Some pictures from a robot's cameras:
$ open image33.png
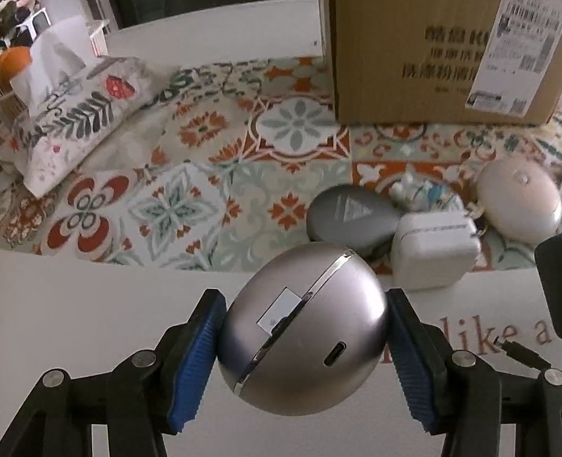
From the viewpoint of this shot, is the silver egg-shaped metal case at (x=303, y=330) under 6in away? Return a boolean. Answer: True
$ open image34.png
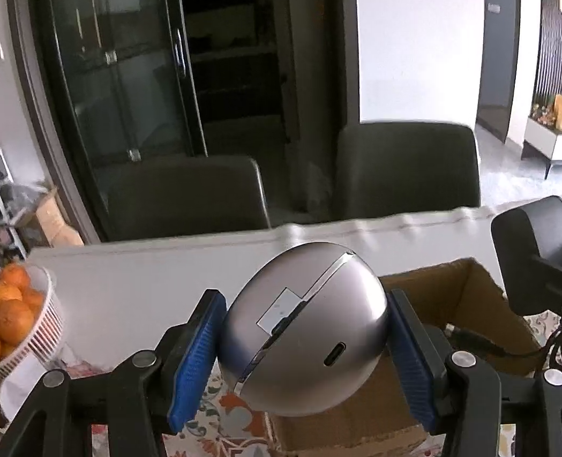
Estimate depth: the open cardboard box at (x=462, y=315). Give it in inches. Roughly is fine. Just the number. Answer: 13
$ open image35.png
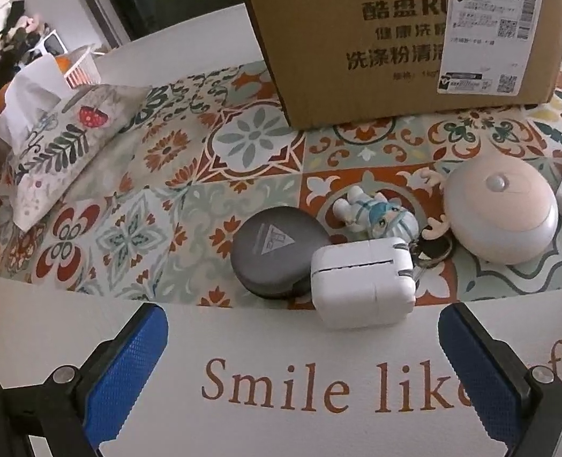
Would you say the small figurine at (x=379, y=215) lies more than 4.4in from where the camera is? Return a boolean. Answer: True
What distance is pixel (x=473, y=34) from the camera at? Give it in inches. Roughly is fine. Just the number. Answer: 6
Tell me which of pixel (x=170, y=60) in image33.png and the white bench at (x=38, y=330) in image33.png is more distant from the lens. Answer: pixel (x=170, y=60) in image33.png
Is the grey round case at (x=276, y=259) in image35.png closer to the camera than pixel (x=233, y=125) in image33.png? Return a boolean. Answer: True
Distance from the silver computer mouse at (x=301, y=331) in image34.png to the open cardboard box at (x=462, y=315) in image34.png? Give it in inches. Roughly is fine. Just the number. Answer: 13
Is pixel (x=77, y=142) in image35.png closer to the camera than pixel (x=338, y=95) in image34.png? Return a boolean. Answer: True
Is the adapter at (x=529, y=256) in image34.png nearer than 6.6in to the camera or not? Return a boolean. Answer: True
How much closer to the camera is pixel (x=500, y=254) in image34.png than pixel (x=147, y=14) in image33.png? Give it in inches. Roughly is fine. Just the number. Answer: 50
